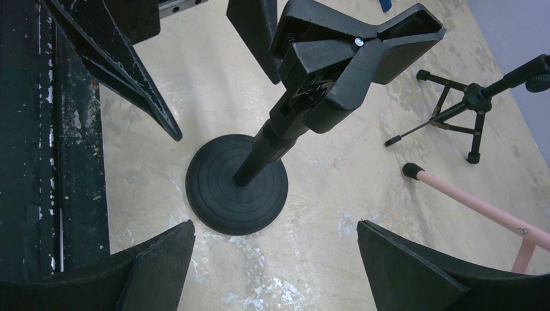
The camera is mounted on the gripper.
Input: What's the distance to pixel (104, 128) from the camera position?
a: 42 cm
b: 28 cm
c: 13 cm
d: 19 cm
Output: b
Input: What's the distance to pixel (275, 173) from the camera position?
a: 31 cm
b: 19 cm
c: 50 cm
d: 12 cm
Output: a
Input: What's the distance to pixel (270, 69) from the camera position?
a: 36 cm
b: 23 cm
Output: b
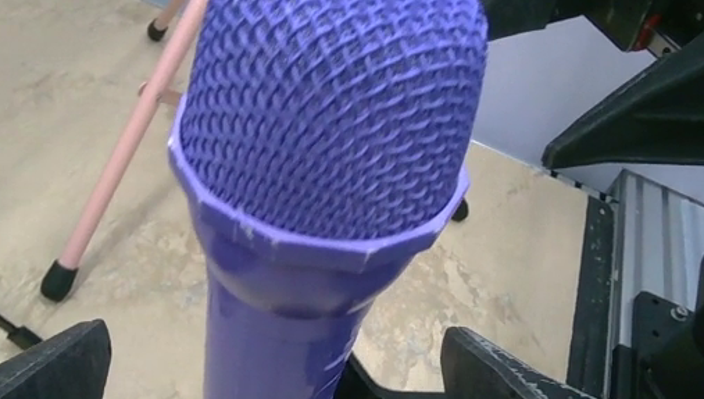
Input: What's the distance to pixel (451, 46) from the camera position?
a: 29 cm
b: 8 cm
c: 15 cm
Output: b
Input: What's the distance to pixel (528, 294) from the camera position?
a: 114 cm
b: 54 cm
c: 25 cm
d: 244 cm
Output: b
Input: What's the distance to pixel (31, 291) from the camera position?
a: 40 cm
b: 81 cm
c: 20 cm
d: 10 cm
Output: a
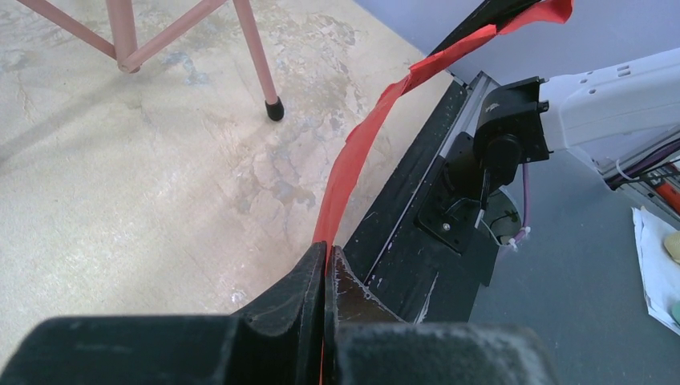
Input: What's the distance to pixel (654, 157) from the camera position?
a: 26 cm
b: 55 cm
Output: b
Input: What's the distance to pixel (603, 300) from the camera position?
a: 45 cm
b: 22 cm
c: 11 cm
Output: a
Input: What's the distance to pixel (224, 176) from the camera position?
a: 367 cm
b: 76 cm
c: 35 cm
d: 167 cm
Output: c
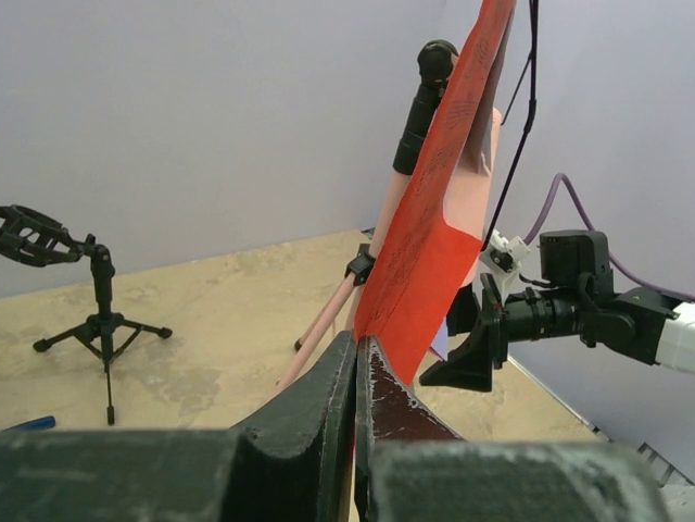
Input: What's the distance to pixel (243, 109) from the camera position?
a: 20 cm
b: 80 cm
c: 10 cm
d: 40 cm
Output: b
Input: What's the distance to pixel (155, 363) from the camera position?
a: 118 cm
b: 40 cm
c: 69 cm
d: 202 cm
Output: c
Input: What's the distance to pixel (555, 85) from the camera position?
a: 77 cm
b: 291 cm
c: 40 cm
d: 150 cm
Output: a
